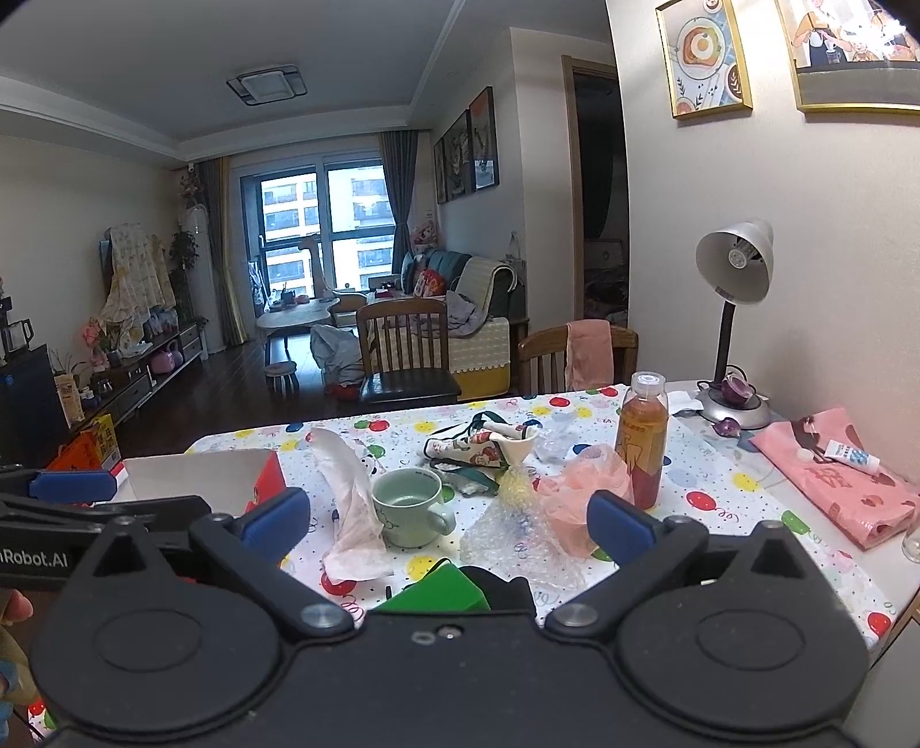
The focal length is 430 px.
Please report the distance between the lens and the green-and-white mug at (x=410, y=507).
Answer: In camera coordinates, the green-and-white mug at (x=410, y=507) has a depth of 0.46 meters.
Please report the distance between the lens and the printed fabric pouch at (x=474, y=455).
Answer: In camera coordinates, the printed fabric pouch at (x=474, y=455) has a depth of 0.61 meters.
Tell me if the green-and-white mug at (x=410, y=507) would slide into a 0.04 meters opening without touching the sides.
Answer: no
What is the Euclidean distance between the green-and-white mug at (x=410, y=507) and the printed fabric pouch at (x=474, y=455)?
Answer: Measured point to point, the green-and-white mug at (x=410, y=507) and the printed fabric pouch at (x=474, y=455) are 0.17 meters apart.
